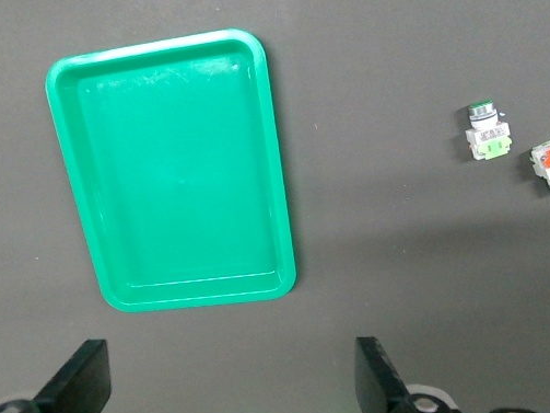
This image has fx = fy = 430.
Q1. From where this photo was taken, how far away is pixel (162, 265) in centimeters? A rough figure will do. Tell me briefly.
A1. About 58 centimetres.

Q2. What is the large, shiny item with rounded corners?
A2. It is an empty green plastic tray.

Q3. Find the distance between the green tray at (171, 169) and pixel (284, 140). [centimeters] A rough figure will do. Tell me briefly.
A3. ~15 centimetres

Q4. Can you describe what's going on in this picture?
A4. A camera looks down on a plain grey surface holding a green tray on the left and two small white parts on the right, one with green sections and one with an orange-red spot. Two black gripper fingers reach in from the bottom edge, and neither is holding anything.

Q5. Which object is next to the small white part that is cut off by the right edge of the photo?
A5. A small white part with a green top and a light green section is next to it.

